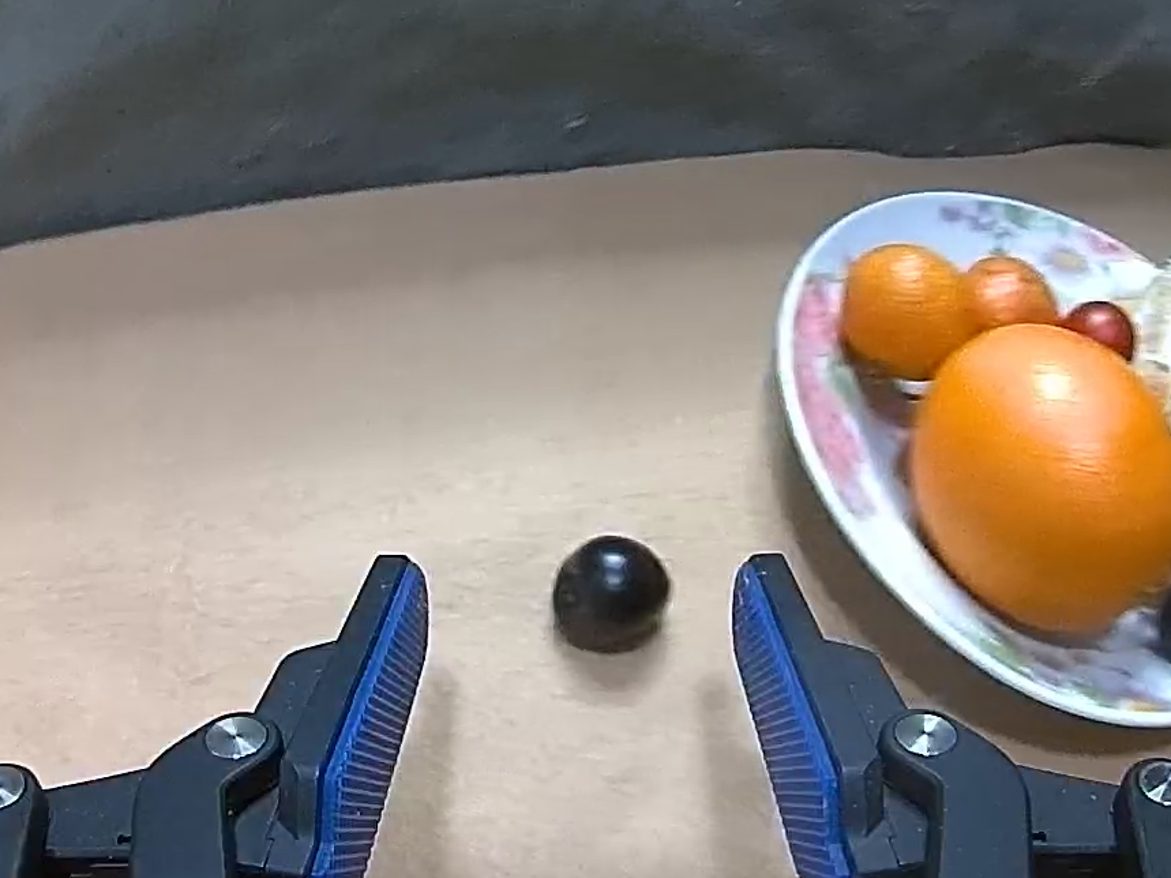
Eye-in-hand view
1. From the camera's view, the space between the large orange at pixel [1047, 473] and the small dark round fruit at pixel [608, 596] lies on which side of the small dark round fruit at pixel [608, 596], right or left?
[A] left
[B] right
B
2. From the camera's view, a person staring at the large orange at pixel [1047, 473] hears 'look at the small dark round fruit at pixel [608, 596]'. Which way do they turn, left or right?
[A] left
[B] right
A
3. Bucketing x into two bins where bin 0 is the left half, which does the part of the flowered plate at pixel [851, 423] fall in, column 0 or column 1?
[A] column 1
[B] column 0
A
